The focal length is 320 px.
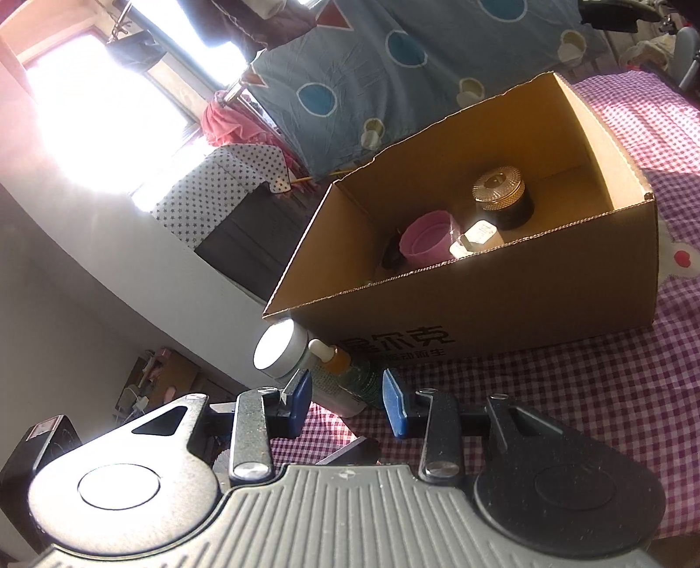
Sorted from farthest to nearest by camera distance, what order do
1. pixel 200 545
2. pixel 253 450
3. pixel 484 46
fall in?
pixel 484 46
pixel 253 450
pixel 200 545

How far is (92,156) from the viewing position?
1307 mm

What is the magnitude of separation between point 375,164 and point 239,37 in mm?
993

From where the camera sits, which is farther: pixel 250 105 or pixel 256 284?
pixel 250 105

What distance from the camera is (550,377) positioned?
0.187m

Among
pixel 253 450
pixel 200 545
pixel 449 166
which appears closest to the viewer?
pixel 200 545

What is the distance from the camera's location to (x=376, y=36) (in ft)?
3.595

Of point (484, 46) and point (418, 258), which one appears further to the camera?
point (484, 46)

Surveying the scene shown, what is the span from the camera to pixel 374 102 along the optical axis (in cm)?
137.4

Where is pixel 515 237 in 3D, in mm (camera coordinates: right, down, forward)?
(160, -59, 280)

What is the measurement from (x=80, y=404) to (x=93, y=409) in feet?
0.215

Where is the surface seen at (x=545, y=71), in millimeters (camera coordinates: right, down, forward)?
(855, -982, 963)

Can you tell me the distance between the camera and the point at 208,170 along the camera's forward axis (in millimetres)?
1099

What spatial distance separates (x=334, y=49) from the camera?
1.192 metres

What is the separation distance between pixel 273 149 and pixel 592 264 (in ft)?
4.655

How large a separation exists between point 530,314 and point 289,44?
1651 mm

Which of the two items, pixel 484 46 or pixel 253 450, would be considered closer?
pixel 253 450

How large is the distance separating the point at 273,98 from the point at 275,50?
0.946ft

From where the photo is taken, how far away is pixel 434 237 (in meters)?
0.357

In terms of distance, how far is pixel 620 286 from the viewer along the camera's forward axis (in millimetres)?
135

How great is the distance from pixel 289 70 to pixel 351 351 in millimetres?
1600

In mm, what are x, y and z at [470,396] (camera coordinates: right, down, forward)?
(91, 73, 223)

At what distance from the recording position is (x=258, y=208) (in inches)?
48.85
